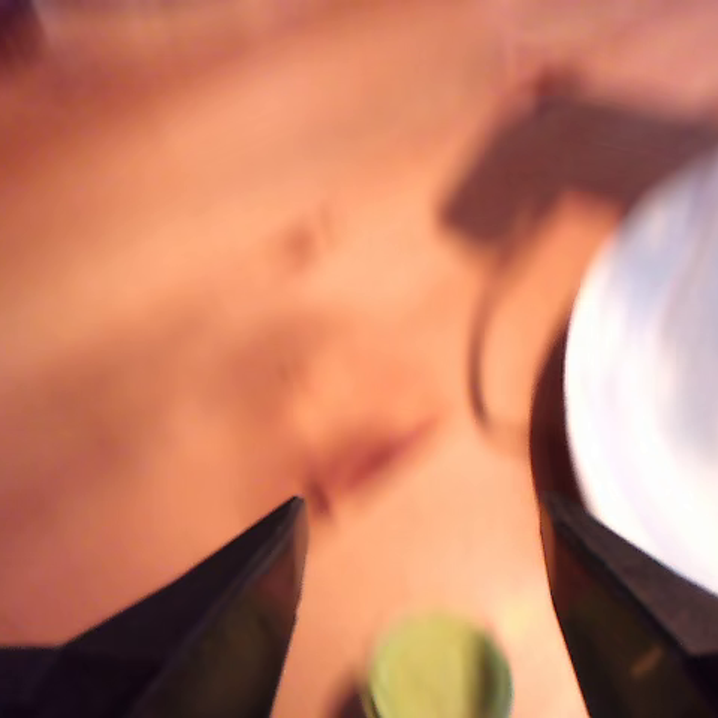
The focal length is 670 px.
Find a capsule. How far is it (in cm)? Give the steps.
Pixel: (437, 673)
Endpoints: (368, 666), (509, 666)
Size in pixels = 509 − 368 = 141 px
Actual size ≈ 2.7 cm
Distance = focal length × actual size / size in pixels = 670 × 2.7 / 141 = 12.8 cm
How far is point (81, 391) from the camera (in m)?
0.205
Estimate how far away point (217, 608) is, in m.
0.089
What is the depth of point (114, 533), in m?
0.180
